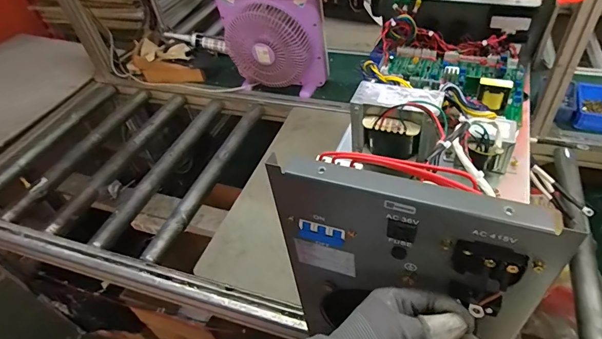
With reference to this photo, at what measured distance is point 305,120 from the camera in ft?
3.84

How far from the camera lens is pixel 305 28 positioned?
107.9 cm

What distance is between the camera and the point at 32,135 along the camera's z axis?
1285 mm

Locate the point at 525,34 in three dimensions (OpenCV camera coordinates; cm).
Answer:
(39.7, -23.8, 64.0)

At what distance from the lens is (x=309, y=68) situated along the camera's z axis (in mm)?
1174

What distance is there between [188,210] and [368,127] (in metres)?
0.63

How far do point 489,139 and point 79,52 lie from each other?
5.392 feet

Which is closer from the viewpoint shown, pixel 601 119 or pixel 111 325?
pixel 601 119

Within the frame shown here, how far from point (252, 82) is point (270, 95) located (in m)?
0.08

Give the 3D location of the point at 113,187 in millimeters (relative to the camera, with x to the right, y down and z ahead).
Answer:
(-644, 61, 1352)

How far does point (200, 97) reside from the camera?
134.1cm

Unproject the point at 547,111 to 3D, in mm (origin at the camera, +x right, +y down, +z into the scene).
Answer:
(619, -145, 911)

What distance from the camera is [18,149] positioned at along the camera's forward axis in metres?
1.24

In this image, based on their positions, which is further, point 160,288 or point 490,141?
point 160,288

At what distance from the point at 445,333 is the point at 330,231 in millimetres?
148

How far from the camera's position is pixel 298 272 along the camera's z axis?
1.642ft

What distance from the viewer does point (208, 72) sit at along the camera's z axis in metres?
1.36

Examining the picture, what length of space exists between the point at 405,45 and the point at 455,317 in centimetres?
52.6

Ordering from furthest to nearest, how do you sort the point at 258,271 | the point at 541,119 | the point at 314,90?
1. the point at 314,90
2. the point at 541,119
3. the point at 258,271

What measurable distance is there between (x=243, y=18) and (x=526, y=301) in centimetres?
98.1

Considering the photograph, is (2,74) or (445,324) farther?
(2,74)

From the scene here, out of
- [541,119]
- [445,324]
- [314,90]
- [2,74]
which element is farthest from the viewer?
[2,74]

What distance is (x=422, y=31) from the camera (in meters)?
0.67
